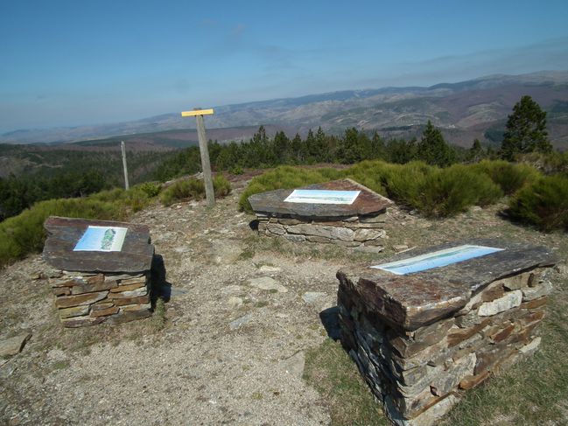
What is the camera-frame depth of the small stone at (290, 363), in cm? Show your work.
Edge pixels: (278, 364), (305, 364)
Actual size parallel to the image plane ≈ 26.7 cm
Size in the image = 305 - 278 = 27 px
Focal length ≈ 330 px
Depth = focal length × actual size / size in the image = 330 × 26.7 / 27 = 326.3 cm
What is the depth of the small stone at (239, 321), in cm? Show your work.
Edge pixels: (229, 327), (252, 315)
Actual size parallel to the image plane ≈ 31.5 cm
Size in the image = √((252 - 229)² + (327 - 315)²) = 26 px
Depth = focal length × actual size / size in the image = 330 × 31.5 / 26 = 399.8 cm
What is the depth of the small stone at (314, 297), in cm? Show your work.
Edge pixels: (301, 297), (326, 296)
Actual size parallel to the image plane ≈ 34.7 cm
Size in the image = √((326 - 301)² + (297 - 296)²) = 25 px
Depth = focal length × actual size / size in the image = 330 × 34.7 / 25 = 458.0 cm
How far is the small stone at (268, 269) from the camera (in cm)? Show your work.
Edge pixels: (258, 268), (281, 270)
Actual size parallel to the image plane ≈ 39.5 cm
Size in the image = √((281 - 258)² + (270 - 268)²) = 23 px
Depth = focal length × actual size / size in the image = 330 × 39.5 / 23 = 566.7 cm
